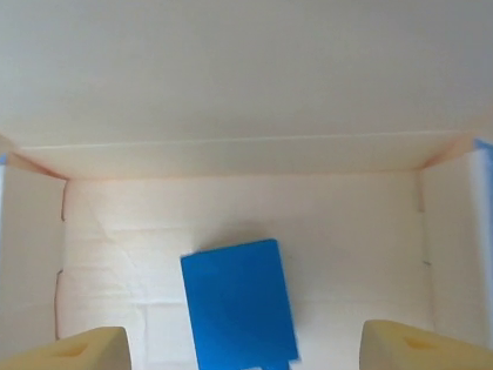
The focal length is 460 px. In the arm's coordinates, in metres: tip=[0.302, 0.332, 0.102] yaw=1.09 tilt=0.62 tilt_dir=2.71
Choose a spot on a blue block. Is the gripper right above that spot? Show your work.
Blue block: at (238, 310)
Where the gripper would land: (250, 314)
Offset right in the picture ≈ -0.004 m
Offset up in the picture ≈ 0.001 m
Picture right, in the arm's axes = (cos(yaw), sin(yaw)) = (cos(1.09), sin(1.09)) = (0.462, 0.887)
Picture up, in the arm's axes = (-sin(yaw), cos(yaw)) = (-0.887, 0.462)
Move = offset right × picture right + offset up × picture up = -0.004 × (0.462, 0.887) + 0.001 × (-0.887, 0.462) = (-0.003, -0.003) m
New position = tip + move = (0.302, 0.332) + (-0.003, -0.003) = (0.299, 0.329) m
Distance to move = √((-0.003)² + (-0.003)²) = 0.004 m
Lined up (within 0.02 m)? 0.004 < 0.02, so yes
